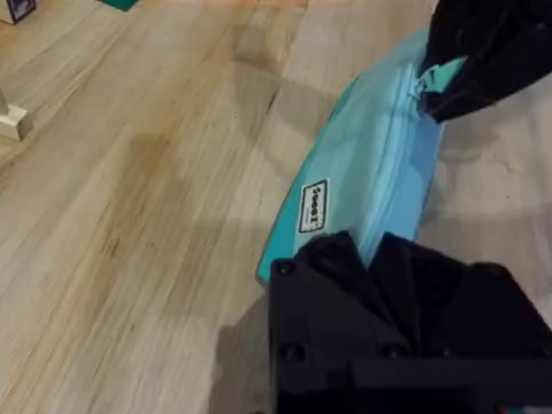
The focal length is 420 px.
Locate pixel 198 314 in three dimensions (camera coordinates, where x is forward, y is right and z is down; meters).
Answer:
(0.233, -0.044, 0.060)

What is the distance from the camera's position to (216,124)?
316mm

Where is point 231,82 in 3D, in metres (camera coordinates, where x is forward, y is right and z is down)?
(0.346, -0.037, -0.103)

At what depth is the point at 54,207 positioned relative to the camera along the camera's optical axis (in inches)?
9.75

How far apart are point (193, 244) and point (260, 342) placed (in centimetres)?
7.1

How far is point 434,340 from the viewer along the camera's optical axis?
0.130 meters

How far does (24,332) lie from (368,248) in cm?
17.5

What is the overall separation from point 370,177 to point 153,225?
0.134m

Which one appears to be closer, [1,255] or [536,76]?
[536,76]

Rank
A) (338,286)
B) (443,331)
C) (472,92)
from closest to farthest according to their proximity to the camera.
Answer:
(443,331) < (338,286) < (472,92)

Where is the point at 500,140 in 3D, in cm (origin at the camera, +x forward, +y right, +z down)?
(38.8, 20.4, -6.0)

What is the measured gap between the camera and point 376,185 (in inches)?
8.16

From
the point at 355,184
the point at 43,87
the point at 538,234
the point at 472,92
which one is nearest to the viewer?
the point at 472,92

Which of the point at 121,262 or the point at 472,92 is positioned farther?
the point at 121,262

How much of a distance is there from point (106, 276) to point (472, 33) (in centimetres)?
22.3

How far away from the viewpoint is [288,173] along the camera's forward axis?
0.306 m

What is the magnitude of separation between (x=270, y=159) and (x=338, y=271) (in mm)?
162

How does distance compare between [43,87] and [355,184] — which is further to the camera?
[43,87]

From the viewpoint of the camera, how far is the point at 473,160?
0.363 meters

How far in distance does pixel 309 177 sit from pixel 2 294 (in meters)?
0.181

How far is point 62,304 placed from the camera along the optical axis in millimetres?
218

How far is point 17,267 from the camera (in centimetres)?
22.3

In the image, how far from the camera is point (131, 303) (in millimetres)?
228
